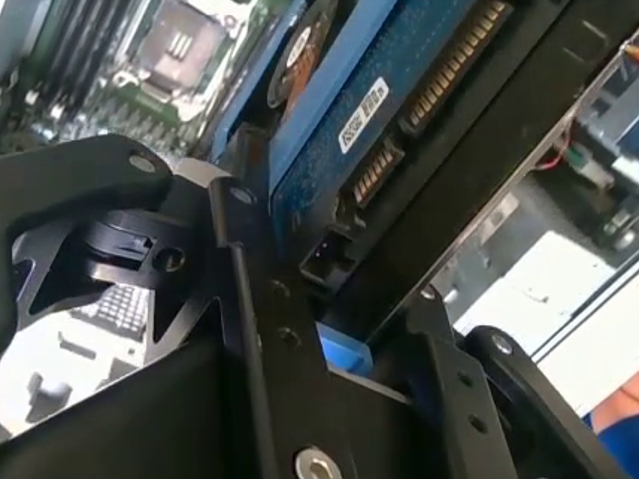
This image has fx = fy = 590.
**Question:** Estimate how far from the lens the disk at x=436, y=78 is. Answer in a sentence.
**Answer:** I'd estimate 9.4 cm.

**Question:** Of the two, point x=147, y=443 and point x=484, y=49, which is closest to the camera? Answer in a sentence.
**Answer:** The nearer one is point x=147, y=443.

**Question:** Which of these is closer to the viewer: point x=606, y=352 or point x=236, y=190? Tell me briefly.
**Answer:** Looks like point x=236, y=190.

**Question:** How far into the scene is point x=23, y=235, counting from the camera? Answer in a sentence.
**Answer:** It's about 8.1 cm away.

**Question:** What's the 3D distance the disk at x=436, y=78 to point x=484, y=49? Answer in a sentence.
**Answer:** They're about 0.8 cm apart.

